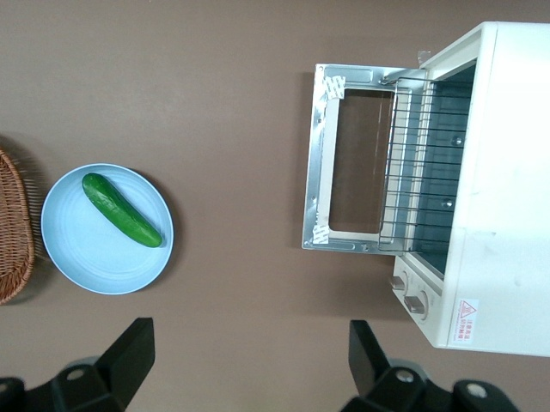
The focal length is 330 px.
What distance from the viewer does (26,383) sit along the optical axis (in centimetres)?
62.9

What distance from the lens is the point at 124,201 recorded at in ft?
1.78

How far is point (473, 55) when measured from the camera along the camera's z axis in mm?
343

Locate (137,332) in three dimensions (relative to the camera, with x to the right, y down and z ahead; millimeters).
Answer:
(-53, 47, 123)

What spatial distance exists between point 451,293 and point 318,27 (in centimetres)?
43.2

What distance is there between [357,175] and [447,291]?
0.25 m

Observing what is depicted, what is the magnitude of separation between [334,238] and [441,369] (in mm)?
330

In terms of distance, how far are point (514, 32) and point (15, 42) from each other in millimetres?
699

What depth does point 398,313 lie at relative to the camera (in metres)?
0.59

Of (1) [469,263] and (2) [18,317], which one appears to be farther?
(2) [18,317]

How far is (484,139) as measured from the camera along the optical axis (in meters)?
0.34

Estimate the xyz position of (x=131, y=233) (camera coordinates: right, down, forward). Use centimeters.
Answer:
(-24.2, 4.5, 54.0)

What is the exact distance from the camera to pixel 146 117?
21.57 inches

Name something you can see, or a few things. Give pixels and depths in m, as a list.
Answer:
- door (320, 172): 0.522 m

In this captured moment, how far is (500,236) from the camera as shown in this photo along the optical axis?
356mm

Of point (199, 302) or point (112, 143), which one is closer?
point (112, 143)

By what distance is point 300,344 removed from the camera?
0.61m

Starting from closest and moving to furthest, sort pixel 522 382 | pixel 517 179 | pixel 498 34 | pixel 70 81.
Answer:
pixel 498 34 → pixel 517 179 → pixel 70 81 → pixel 522 382
